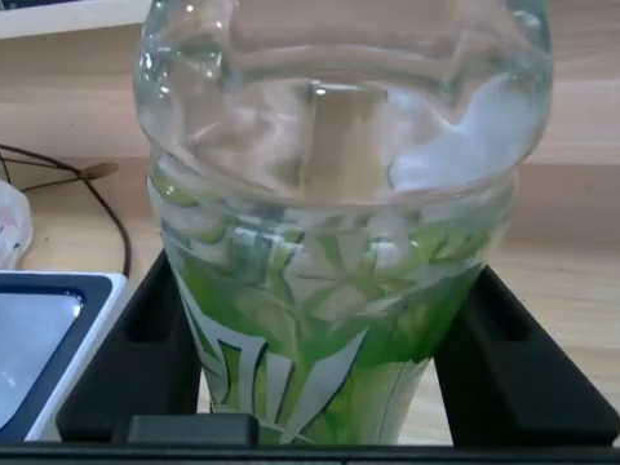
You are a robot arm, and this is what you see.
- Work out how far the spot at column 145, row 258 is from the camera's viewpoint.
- 34.2 cm
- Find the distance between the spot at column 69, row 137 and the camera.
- 51.6 cm
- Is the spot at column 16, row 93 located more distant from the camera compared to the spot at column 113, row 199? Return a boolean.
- true
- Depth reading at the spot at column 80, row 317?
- 17.9 cm
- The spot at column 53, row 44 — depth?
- 45.0 cm
